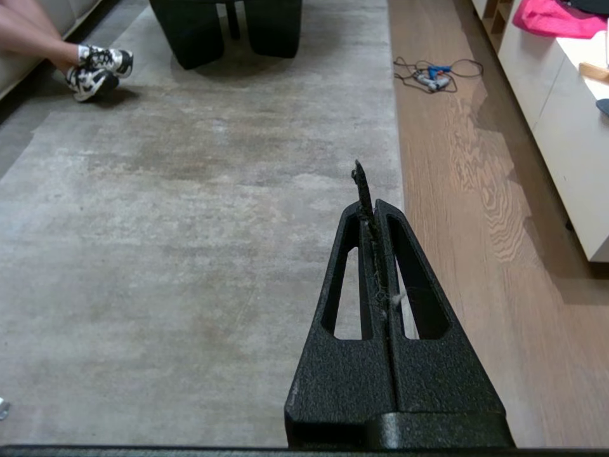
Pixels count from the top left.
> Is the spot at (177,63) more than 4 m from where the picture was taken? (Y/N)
N
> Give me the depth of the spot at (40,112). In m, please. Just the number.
1.82
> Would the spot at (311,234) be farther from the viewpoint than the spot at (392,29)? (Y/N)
N
